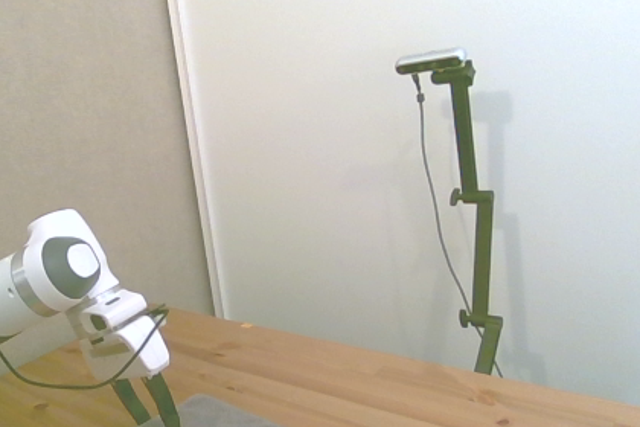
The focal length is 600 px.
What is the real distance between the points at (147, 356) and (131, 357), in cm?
3.6
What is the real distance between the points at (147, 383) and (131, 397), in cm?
9.6
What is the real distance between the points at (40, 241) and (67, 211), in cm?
9.2
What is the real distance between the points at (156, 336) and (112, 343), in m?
0.09
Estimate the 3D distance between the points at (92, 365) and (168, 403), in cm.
16.1
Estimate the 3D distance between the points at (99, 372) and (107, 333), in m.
0.14
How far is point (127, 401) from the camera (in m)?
0.91
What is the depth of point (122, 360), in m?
0.84
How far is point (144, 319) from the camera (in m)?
0.81
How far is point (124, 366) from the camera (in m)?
0.84
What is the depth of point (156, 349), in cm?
79.7
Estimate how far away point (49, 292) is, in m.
0.73
